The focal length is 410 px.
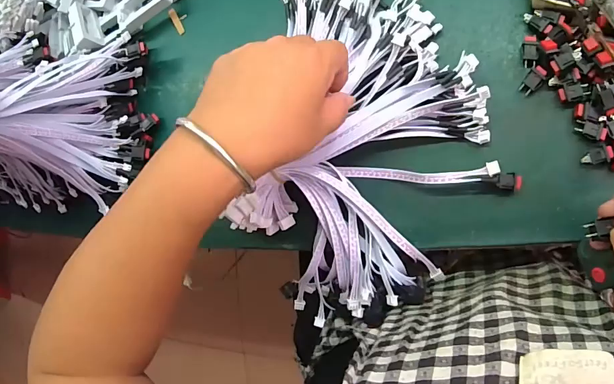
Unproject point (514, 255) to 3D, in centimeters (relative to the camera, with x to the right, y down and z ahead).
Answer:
(18.6, 5.9, 33.7)

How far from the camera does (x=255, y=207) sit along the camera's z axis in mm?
304

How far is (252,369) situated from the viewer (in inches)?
48.95

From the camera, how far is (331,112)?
0.854 feet

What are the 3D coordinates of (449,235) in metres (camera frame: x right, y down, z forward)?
(0.107, 0.033, 0.299)

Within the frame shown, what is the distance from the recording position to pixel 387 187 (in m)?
0.314

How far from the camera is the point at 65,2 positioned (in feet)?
1.296

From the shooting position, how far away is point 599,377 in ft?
0.530

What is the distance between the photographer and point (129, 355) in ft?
0.723

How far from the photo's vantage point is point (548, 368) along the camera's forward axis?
0.175 metres

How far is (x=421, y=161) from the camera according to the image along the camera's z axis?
11.79 inches
